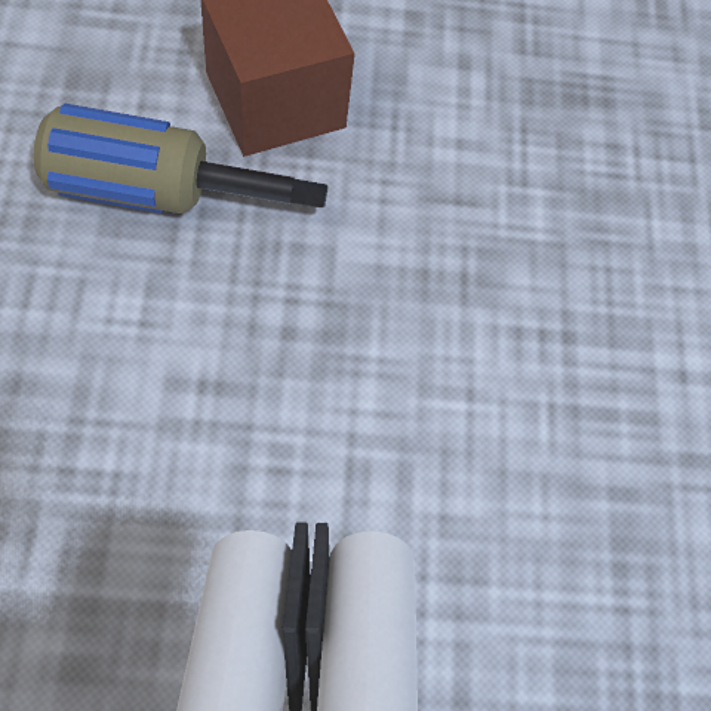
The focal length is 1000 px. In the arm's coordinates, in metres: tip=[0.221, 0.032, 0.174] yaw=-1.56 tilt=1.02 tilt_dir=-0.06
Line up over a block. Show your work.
Block: pixel (277, 68)
Spot straight below the gripper: (290, 685)
Offset right in the image ≈ -0.011 m
Offset up in the image ≈ 0.163 m
Image right, in the arm's axes = (cos(yaw), sin(yaw)) = (cos(-1.56), sin(-1.56)) = (0.011, -1.000)
Image up, in the arm's axes = (-sin(yaw), cos(yaw)) = (1.000, 0.011)
Move = offset right * image right + offset up * image up = -0.011 * (0.011, -1.000) + 0.163 * (1.000, 0.011) = (0.163, 0.013) m
New position = tip + move = (0.221, 0.032) + (0.163, 0.013) = (0.384, 0.045) m
Distance to move = sqrt(0.163^2 + 0.013^2) = 0.164 m
Already lined up (within 0.02 m)? 0.164 >= 0.02, so no
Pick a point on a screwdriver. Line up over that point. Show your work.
Screwdriver: pixel (145, 165)
Spot straight below the gripper: (290, 685)
Offset right in the image ≈ -0.047 m
Offset up in the image ≈ 0.135 m
Image right, in the arm's axes = (cos(yaw), sin(yaw)) = (cos(-1.56), sin(-1.56)) = (0.011, -1.000)
Image up, in the arm's axes = (-sin(yaw), cos(yaw)) = (1.000, 0.011)
Move = offset right * image right + offset up * image up = -0.047 * (0.011, -1.000) + 0.135 * (1.000, 0.011) = (0.134, 0.048) m
New position = tip + move = (0.221, 0.032) + (0.134, 0.048) = (0.355, 0.080) m
Distance to move = sqrt(0.134^2 + 0.048^2) = 0.142 m
Already lined up (within 0.02 m)? 0.142 >= 0.02, so no
